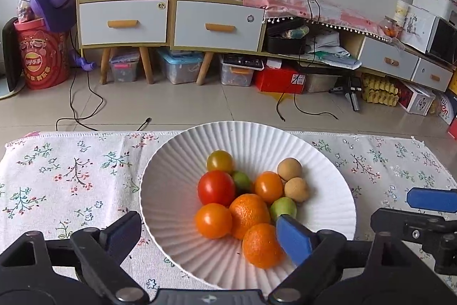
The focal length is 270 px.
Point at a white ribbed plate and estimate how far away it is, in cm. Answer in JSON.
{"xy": [170, 203], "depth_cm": 23.4}
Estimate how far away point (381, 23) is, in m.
1.16
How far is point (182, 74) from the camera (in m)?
1.13
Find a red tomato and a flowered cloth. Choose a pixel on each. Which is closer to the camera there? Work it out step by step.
Red tomato: pixel (215, 187), depth ≈ 23.3 cm
Flowered cloth: pixel (56, 184), depth ≈ 26.7 cm
Depths: 23.3 < 26.7
Closer: red tomato
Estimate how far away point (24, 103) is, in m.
0.95
